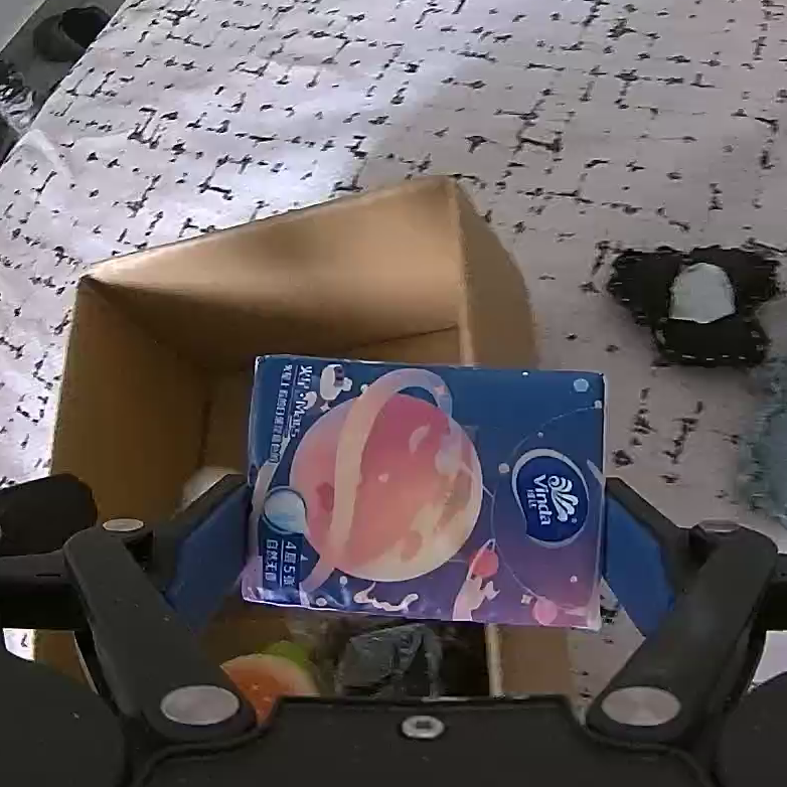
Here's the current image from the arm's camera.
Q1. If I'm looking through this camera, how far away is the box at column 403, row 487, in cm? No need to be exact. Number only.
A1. 12

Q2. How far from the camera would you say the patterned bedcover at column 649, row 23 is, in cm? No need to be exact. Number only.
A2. 37

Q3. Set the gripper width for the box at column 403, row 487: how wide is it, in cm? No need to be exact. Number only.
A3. 6

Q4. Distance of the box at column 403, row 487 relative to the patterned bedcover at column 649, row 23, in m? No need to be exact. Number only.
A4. 0.34

